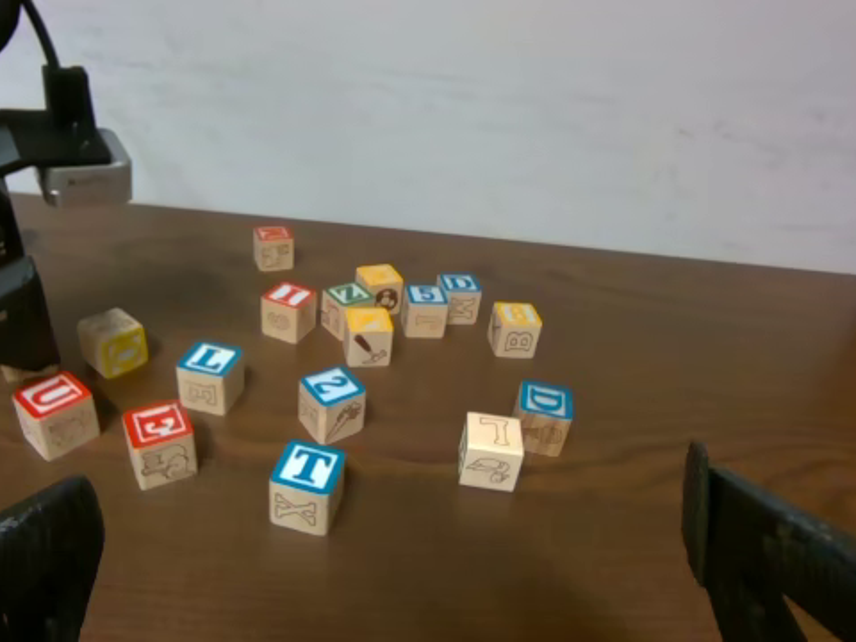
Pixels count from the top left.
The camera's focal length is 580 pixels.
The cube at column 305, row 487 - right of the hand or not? No
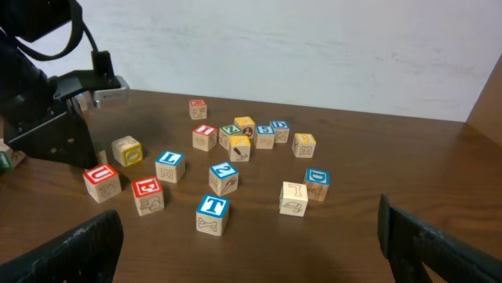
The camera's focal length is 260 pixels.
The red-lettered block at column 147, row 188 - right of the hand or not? No
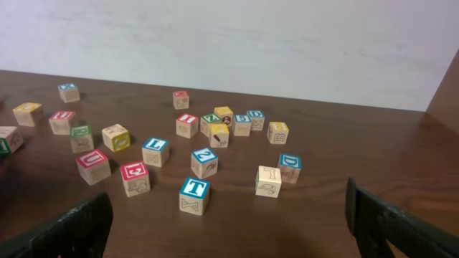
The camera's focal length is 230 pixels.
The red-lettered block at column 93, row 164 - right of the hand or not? No
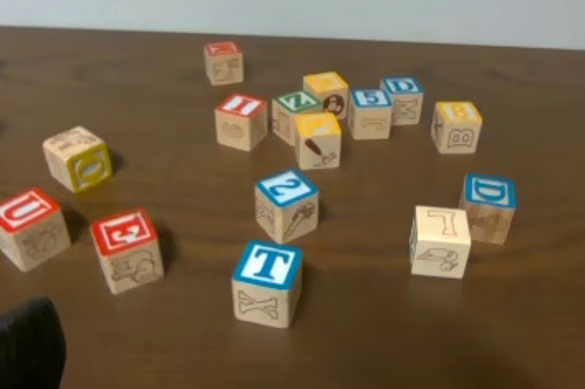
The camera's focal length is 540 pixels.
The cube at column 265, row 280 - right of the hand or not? No
